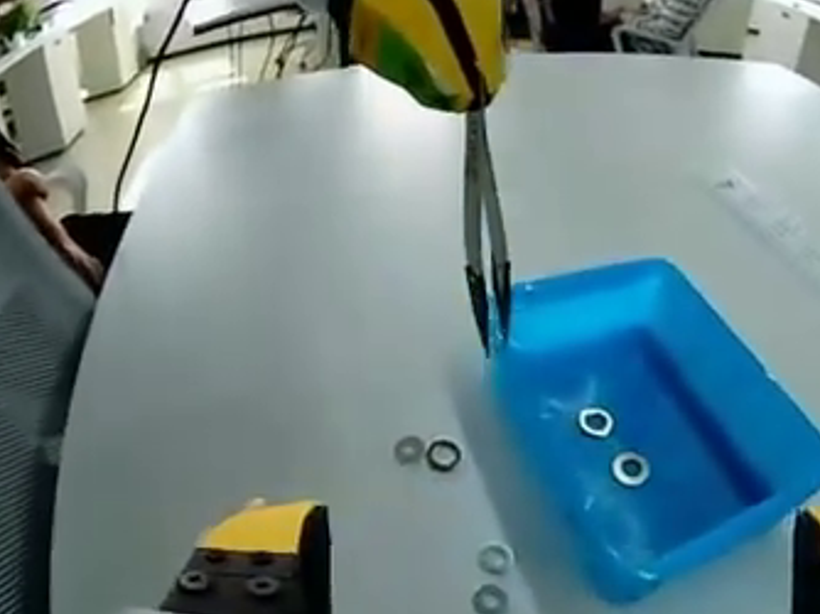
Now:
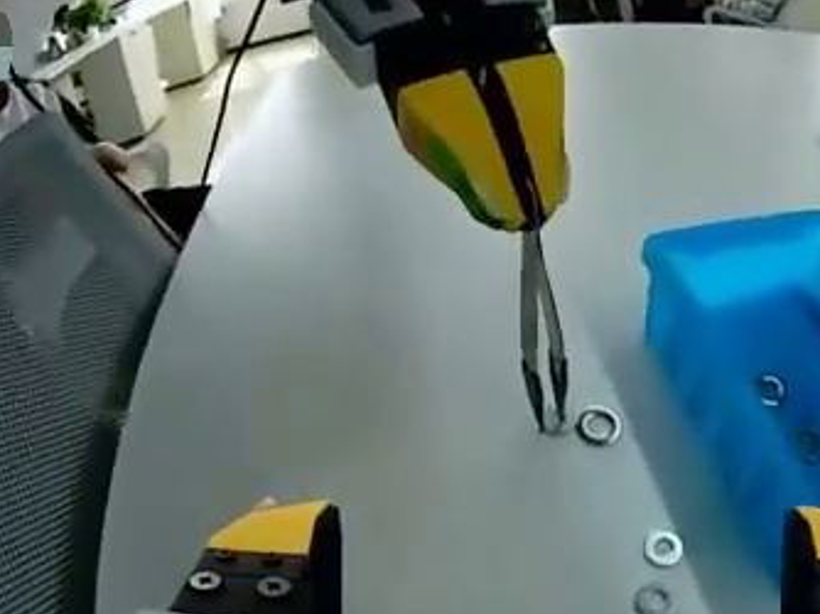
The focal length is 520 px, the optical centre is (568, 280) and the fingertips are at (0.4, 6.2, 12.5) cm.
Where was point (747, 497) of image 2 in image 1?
[567, 516]
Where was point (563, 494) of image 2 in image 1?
[416, 510]
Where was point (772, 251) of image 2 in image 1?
[607, 298]
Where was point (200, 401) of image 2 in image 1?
[127, 426]
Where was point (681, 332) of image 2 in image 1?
[514, 376]
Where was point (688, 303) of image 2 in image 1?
[522, 350]
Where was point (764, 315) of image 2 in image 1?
[599, 355]
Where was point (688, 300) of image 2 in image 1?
[522, 348]
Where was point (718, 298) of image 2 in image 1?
[551, 343]
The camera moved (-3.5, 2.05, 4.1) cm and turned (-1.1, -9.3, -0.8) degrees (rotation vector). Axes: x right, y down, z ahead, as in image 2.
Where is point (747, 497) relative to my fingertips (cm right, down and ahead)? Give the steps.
Match in image 1: (567, 516)
Lens distortion: too large to triangulate
Estimated depth ~ 17.9 cm
Right of the camera ~ 6.9 cm
Down from the camera ~ 8.3 cm
From the fingertips = (right, down, depth) - fingertips = (6.9, 8.3, 17.9) - (0.4, 6.2, 12.5) = (6.5, 2.1, 5.4) cm
Would the fingertips close on that exact spot? no
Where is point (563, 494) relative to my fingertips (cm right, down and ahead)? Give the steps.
Match in image 1: (416, 510)
Lens distortion: too large to triangulate
Estimated depth ~ 19.3 cm
Right of the camera ~ -0.2 cm
Down from the camera ~ 8.5 cm
From the fingertips = (right, down, depth) - fingertips = (-0.2, 8.5, 19.3) - (0.4, 6.2, 12.5) = (-0.6, 2.3, 6.8) cm
Would the fingertips close on that exact spot? no
